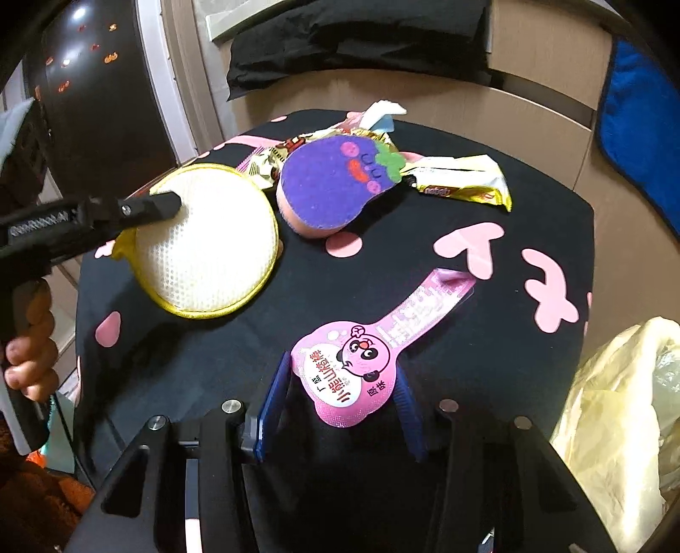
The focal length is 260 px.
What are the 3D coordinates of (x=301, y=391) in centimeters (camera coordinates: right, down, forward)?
(-2.0, 5.4, 13.0)

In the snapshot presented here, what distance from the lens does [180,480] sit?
0.052 meters

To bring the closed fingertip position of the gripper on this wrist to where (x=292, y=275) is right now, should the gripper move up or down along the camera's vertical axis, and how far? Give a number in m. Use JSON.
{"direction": "up", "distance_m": 0.046}

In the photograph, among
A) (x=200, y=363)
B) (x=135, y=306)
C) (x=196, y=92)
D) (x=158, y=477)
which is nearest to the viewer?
(x=158, y=477)

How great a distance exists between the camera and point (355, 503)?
91mm

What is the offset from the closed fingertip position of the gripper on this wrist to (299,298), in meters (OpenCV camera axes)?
(-0.027, -0.030, 0.039)

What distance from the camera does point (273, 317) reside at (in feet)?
0.530

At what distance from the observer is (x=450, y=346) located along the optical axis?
0.135m

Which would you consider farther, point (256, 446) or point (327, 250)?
point (327, 250)

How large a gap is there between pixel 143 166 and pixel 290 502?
235.2 cm

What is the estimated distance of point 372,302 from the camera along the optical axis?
0.160 metres

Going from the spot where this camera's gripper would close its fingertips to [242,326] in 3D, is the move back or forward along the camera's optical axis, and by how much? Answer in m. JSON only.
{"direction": "forward", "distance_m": 0.031}

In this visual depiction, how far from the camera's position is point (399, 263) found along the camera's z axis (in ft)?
0.578

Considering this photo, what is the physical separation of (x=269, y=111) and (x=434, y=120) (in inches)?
18.85

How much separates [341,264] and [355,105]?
1.300 ft

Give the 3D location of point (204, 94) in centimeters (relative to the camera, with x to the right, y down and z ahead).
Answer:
(-42.5, -61.6, 57.5)

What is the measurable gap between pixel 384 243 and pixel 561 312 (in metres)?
0.143

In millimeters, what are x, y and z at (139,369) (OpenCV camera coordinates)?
(-147, 59, 145)

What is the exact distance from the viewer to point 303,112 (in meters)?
0.462

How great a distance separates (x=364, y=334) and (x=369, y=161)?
140 millimetres

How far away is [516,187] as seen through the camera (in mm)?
223

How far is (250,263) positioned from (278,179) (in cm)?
8.5

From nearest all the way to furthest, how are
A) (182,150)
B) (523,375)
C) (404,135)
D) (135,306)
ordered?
(523,375) < (135,306) < (404,135) < (182,150)

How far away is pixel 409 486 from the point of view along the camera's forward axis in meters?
0.093

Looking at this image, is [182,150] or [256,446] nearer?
[256,446]

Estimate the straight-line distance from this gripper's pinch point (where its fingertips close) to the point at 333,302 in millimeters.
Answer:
45
